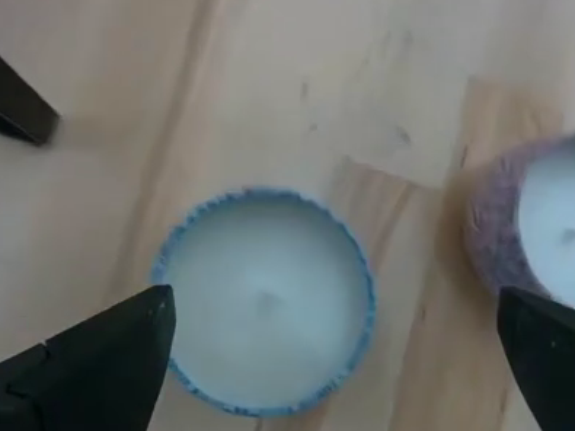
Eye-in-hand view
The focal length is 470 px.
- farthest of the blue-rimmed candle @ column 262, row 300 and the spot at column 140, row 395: blue-rimmed candle @ column 262, row 300
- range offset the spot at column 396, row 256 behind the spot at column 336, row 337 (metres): 0.04
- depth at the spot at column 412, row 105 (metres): 0.17
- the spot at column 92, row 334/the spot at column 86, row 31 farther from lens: spot at column 86, row 31
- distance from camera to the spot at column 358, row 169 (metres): 0.16
